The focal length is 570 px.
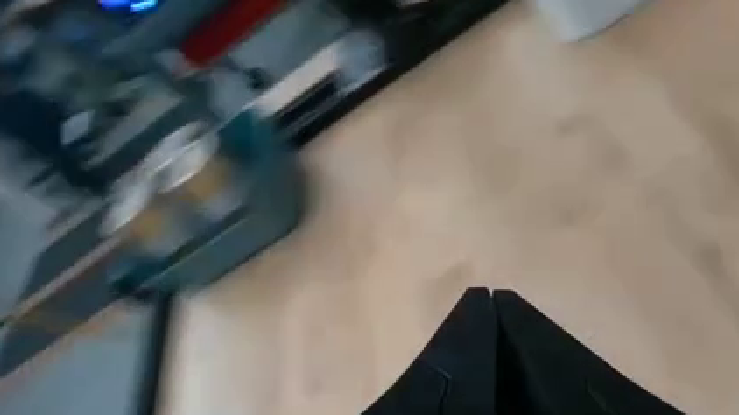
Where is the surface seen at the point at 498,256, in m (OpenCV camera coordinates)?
(0.097, 0.037, 0.415)

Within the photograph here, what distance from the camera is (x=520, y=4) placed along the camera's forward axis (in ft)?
1.895

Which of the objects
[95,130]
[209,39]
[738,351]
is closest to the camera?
[738,351]

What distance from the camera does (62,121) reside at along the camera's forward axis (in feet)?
14.195

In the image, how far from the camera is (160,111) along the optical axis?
149.58 inches

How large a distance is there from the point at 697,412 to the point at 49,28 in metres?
4.814

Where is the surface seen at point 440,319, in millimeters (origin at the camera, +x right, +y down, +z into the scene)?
(53, 83, 417)

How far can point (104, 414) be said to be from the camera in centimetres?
225.6

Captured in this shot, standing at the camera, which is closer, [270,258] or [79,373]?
[270,258]

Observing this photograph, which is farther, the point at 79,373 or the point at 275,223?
the point at 79,373

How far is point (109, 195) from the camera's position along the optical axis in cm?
352.8

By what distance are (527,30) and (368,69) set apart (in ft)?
0.623

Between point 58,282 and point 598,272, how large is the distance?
134.82 inches

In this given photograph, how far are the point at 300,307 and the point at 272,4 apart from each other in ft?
6.295

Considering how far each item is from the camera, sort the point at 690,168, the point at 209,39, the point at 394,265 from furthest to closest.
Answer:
the point at 209,39, the point at 394,265, the point at 690,168

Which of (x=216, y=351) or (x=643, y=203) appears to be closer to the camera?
(x=643, y=203)

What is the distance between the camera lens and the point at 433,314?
0.424 m

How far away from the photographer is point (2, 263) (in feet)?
12.935

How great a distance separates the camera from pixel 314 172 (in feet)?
2.111

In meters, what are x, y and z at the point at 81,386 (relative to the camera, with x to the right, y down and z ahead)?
(-1.182, 0.742, 2.485)

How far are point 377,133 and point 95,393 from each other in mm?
2241

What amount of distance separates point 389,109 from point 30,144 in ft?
14.125

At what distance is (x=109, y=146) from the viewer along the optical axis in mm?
4019
